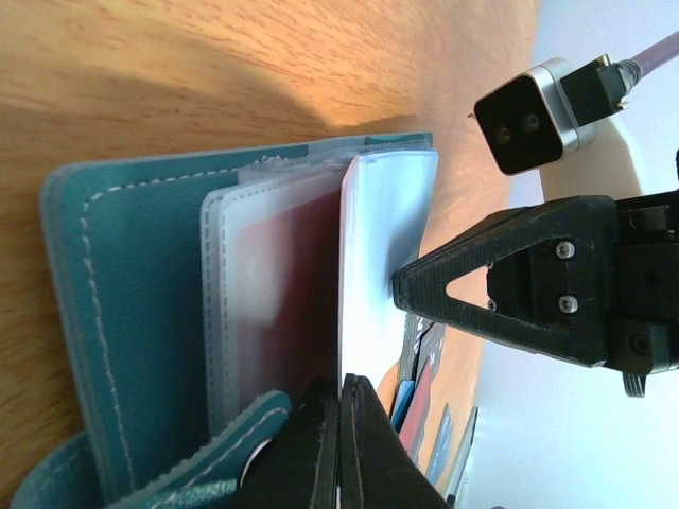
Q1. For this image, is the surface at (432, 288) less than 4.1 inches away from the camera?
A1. No

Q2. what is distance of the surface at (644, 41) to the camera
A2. 21.7 inches

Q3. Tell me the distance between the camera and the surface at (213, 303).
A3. 3.1 inches

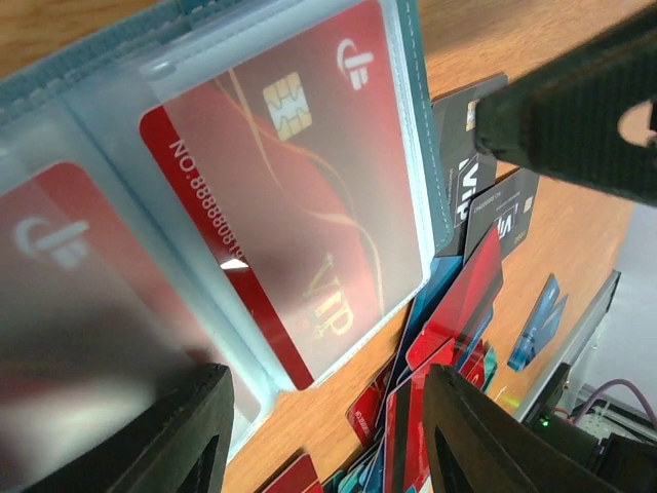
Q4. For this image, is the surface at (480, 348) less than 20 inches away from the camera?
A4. Yes

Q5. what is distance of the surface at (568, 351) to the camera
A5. 20.6 inches

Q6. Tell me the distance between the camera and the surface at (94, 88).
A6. 2.3 inches

